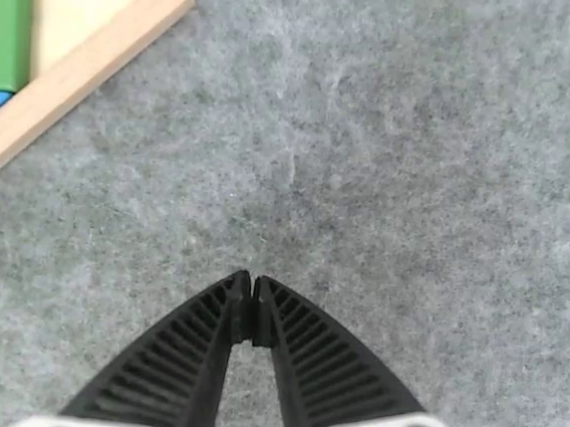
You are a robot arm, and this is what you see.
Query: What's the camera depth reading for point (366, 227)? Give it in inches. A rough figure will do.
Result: 6in.
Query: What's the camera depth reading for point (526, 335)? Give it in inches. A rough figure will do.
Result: 6in.
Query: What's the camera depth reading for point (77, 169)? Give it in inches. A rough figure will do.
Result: 6in.
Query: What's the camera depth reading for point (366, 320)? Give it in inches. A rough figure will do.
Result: 6in.
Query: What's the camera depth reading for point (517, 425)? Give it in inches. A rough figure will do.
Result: 6in.
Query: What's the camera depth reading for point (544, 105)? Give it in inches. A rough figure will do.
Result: 6in.
